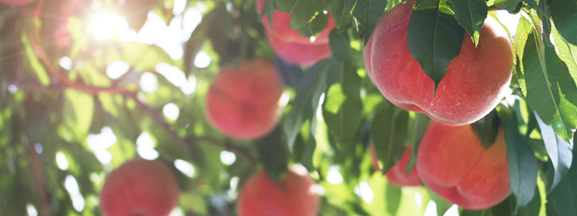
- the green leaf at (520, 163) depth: 54 centimetres.
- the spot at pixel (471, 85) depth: 45 centimetres.
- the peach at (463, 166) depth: 59 centimetres.
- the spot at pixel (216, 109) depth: 86 centimetres.
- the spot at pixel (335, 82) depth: 62 centimetres.
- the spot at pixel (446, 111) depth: 46 centimetres.
